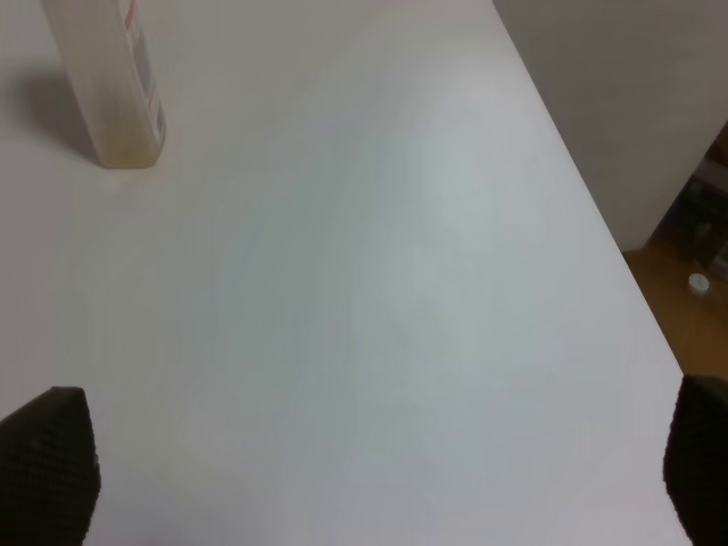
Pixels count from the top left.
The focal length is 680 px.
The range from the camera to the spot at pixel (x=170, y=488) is 33.2 centimetres.
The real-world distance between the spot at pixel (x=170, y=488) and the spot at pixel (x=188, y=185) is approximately 21.5 centimetres.
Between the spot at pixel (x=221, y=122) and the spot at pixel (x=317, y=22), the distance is 15.8 centimetres.
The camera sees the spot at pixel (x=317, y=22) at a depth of 60.8 centimetres.
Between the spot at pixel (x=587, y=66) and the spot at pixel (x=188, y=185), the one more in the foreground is the spot at pixel (x=188, y=185).
